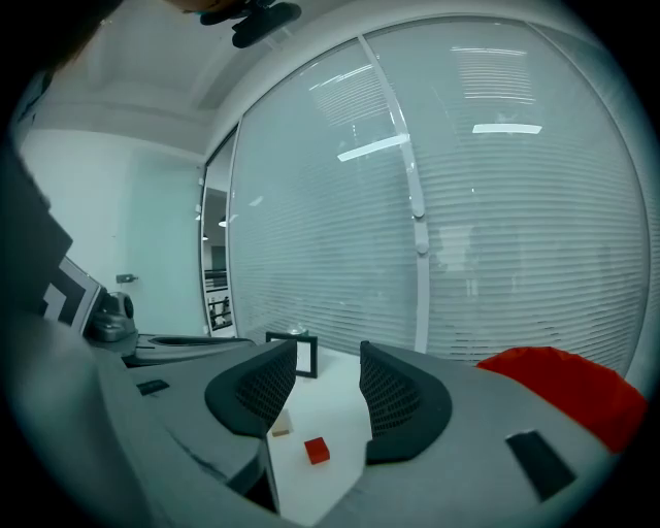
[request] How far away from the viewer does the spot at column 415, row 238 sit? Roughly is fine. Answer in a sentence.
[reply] The spot at column 415, row 238 appears at a camera distance of 380 mm.
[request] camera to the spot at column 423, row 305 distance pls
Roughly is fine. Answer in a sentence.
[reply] In camera coordinates, the spot at column 423, row 305 has a depth of 359 mm.
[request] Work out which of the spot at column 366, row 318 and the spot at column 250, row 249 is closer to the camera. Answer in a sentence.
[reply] Between the spot at column 366, row 318 and the spot at column 250, row 249, the one that comes first in depth is the spot at column 366, row 318.
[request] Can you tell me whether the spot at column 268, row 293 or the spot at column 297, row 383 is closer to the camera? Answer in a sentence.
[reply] The spot at column 268, row 293 and the spot at column 297, row 383 differ in depth, and the closer of them is the spot at column 297, row 383.
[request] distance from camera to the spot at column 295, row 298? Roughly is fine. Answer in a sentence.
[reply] From where the picture was taken, the spot at column 295, row 298 is about 609 mm away.
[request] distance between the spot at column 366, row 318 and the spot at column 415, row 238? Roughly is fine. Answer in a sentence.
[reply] The estimated distance from the spot at column 415, row 238 to the spot at column 366, row 318 is 272 mm.
